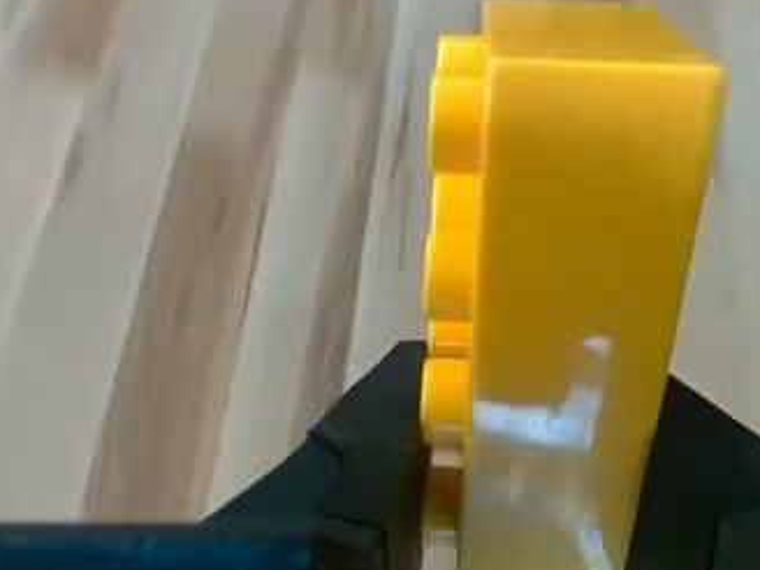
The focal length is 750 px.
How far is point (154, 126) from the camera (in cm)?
34.0
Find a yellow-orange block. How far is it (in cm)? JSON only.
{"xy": [575, 290], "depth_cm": 7.3}
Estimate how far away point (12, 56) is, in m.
0.340
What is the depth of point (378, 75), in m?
0.376
